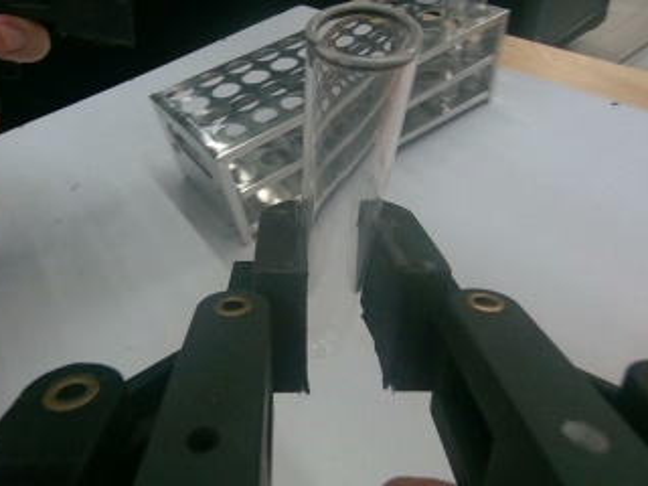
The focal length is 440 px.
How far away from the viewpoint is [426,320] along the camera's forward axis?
80 millimetres

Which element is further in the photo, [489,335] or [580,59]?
[580,59]

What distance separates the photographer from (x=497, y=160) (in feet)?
1.06

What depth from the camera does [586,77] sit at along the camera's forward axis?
1.390 ft

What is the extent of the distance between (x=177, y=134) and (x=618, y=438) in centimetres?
29.5

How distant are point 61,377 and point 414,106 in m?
0.31

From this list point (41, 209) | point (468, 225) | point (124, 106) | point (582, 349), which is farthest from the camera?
point (124, 106)

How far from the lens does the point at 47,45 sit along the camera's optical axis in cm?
19.5

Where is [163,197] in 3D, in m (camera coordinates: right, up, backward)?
(-0.125, 0.035, -0.334)

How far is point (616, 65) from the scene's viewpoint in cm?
43.4

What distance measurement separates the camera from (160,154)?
0.37m

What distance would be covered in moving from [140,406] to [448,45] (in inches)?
12.21

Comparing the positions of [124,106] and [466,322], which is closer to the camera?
[466,322]

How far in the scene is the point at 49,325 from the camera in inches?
10.35

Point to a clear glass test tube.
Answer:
(355, 122)

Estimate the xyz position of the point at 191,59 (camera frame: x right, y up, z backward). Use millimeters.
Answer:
(-151, 209, -492)

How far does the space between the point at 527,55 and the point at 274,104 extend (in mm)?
329

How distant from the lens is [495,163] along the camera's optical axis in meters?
0.32
